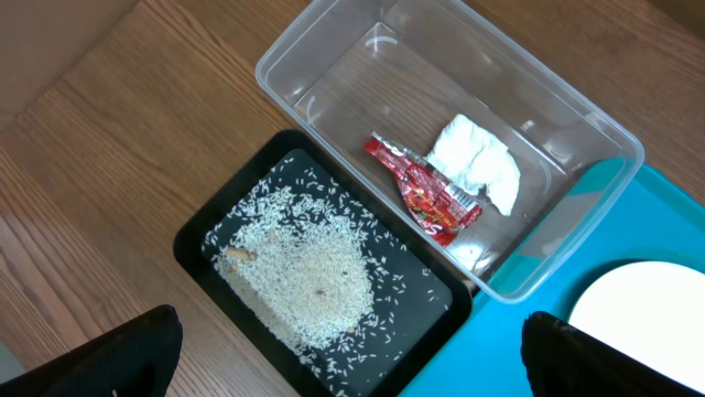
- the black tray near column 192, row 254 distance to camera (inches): 15.8
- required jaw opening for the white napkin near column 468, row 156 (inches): 2.4
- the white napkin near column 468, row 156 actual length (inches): 3.9
